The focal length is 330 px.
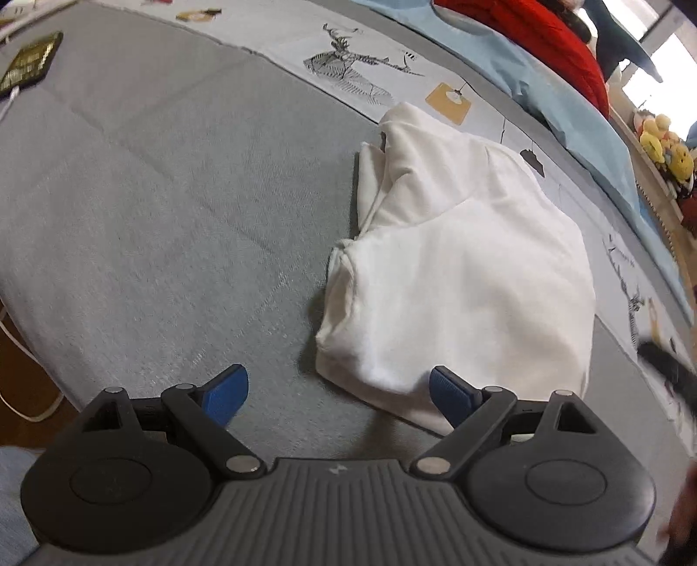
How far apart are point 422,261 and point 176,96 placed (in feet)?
0.879

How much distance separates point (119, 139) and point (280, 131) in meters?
0.142

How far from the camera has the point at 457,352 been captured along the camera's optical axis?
7.01 inches

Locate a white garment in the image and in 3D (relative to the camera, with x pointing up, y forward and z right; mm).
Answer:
[461,278], at (9, 190, 75)

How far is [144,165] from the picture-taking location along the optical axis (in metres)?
0.199

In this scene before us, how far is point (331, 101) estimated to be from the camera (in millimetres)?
301

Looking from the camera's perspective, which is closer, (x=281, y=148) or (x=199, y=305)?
(x=199, y=305)

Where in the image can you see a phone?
(31, 65)

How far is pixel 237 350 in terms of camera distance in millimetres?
176

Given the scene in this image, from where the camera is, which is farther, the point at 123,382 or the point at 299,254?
the point at 299,254

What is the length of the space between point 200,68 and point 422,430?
0.396m

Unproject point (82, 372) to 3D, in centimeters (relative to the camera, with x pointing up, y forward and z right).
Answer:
(-4.5, 13.5, -14.5)

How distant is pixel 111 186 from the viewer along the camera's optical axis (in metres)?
0.183

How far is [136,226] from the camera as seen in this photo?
0.590ft

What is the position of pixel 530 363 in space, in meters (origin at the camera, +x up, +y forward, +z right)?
(-0.050, 0.197, 0.134)

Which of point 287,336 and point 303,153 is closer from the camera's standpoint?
point 287,336

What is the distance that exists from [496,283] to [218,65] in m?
0.348

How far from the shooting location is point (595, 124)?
20.90 inches

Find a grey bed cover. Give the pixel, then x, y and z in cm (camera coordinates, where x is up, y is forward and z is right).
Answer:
[165, 183], at (7.9, 20.0, -12.6)

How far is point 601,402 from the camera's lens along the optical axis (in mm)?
276
